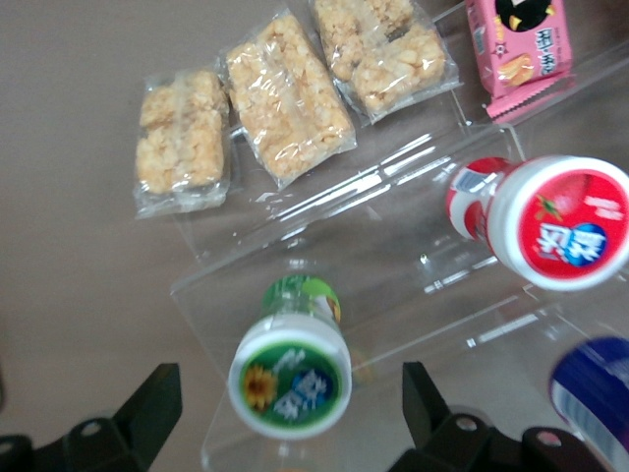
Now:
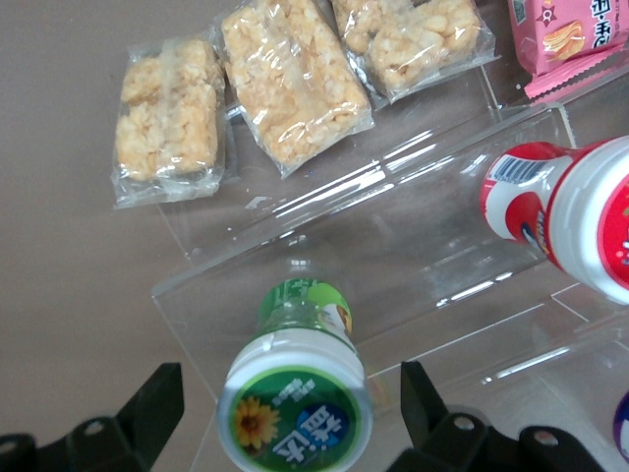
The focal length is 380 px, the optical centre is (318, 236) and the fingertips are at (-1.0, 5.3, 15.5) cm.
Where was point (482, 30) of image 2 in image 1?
[446, 62]
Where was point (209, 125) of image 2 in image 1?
[216, 145]
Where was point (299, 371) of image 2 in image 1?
[293, 344]
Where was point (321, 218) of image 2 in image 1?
[314, 223]
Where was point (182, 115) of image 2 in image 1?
[193, 137]
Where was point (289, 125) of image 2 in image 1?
[284, 145]
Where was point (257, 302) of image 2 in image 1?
[260, 295]
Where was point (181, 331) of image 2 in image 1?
[195, 322]
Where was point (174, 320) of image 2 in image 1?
[189, 312]
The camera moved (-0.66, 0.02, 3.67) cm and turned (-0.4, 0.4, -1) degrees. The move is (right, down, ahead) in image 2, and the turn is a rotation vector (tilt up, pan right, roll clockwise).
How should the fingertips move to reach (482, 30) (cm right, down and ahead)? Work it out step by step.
In image 1: (446, 62)
Lens distortion: small
Without the rotation = (446, 62) rotated by (0.4, -0.4, 1) degrees = (446, 61)
Shift in x = 446 - 482 = -36 px
Pixels from centre = 446 - 318 = 128 px
Depth = (focal length * move right - pixels from centre * move ahead) / shift = (380 * (-0.66) - 128 * 3.67) / (-36) = (-250.8 - 469.76) / (-36) = -720.56 / (-36) = 20.0 cm
Right of the camera ~ 8.7 cm
Down from the camera ~ -11.0 cm
From the fingertips = (right, down, depth) - fingertips = (8.7, -11.0, 20.0) - (-1.0, 5.3, 15.5) = (9.7, -16.3, 4.5) cm
Between the fingers? no
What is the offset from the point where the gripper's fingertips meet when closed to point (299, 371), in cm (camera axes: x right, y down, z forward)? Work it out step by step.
In image 1: (293, 344)
Lens distortion: small
Without the rotation = (293, 344) rotated by (0.4, -0.4, 1) degrees = (289, 341)
Shift in y = 341 - 371 = -30 px
Pixels from centre = 341 - 236 = 105 px
Depth = (focal length * move down - pixels from centre * move ahead) / shift = (380 * 0.02 - 105 * 3.67) / (-30) = (7.6 - 385.35) / (-30) = -377.75 / (-30) = 12.6 cm
Right of the camera = (x - centre x) * depth / focal length = (299 - 318) * 12.6 / 380 = -0.6 cm
Down from the camera = (y - centre y) * depth / focal length = (371 - 236) * 12.6 / 380 = 4.5 cm
From the fingertips = (right, down, depth) - fingertips = (-0.6, 4.5, 12.6) - (-1.0, 5.3, 15.5) = (0.4, -0.8, -2.9) cm
Between the fingers? maybe
